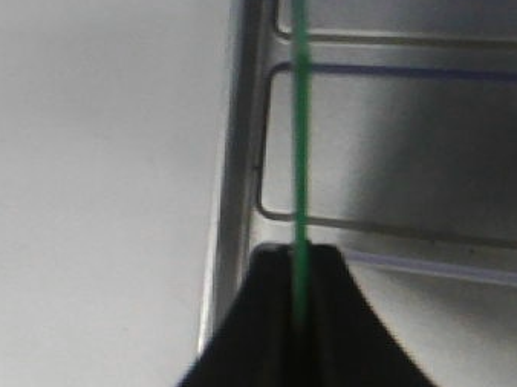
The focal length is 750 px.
(1) The silver-grey tray at 240,57 right of the gripper? True or false?
Solution: False
(2) The silver-grey tray at 240,57 — how far ahead of the fingertips along the approach axis?
Solution: 8.1 centimetres
(3) Do the fingers need to come up or go down in the wrist cam's view to aim at the silver-grey tray at 240,57?
Solution: Up
